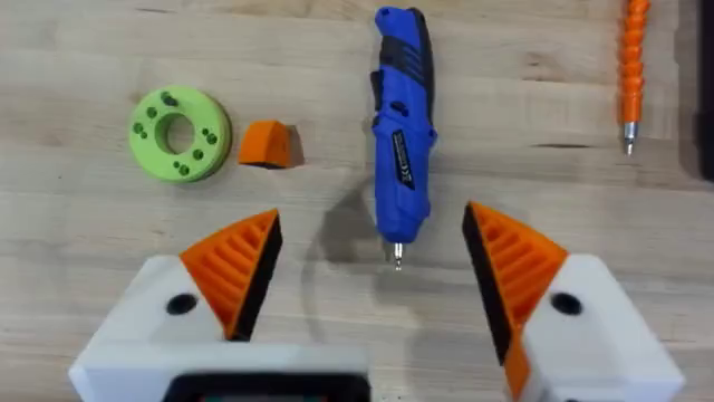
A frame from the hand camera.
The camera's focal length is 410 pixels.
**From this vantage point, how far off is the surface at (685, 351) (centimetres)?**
37.6

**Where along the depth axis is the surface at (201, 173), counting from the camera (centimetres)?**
37.4

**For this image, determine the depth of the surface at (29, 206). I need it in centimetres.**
39.8

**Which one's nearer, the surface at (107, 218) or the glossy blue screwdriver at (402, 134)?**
glossy blue screwdriver at (402, 134)

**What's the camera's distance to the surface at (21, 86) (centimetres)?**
39.7

